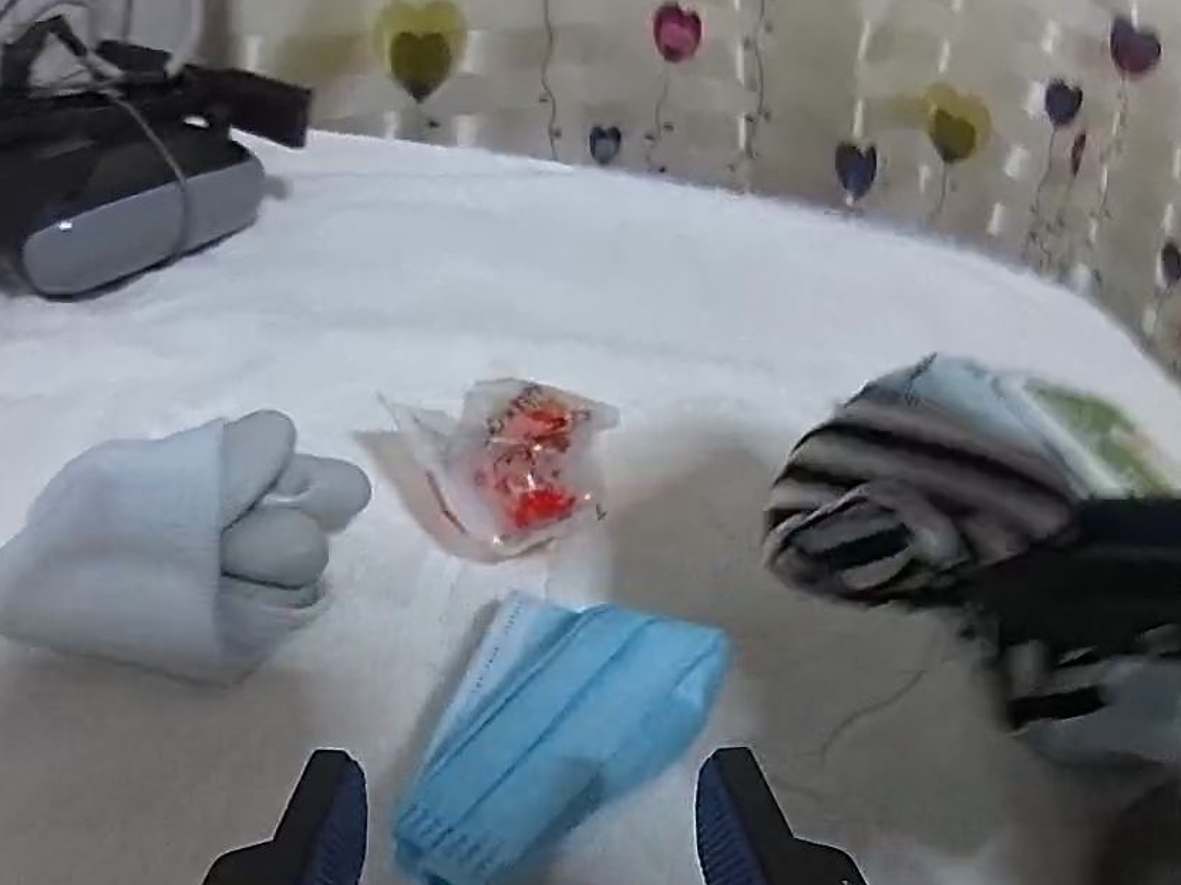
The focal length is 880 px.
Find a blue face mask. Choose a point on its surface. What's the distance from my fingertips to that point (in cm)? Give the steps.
Where the fingertips would meet: pixel (524, 772), depth: about 13.1 cm
Blue face mask: pixel (571, 705), depth: about 17.2 cm
Ahead = object depth - fingertip depth = 17.2 - 13.1 = 4.1 cm
Right of the fingertips: about 0.9 cm
Down from the fingertips: about -0.3 cm
Distance = sqrt(ahead^2 + right^2 + down^2) = sqrt(4.1^2 + 0.9^2 + (-0.3)^2) = 4.2 cm
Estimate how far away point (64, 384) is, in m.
0.266
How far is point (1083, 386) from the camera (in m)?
0.417
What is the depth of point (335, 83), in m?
0.522
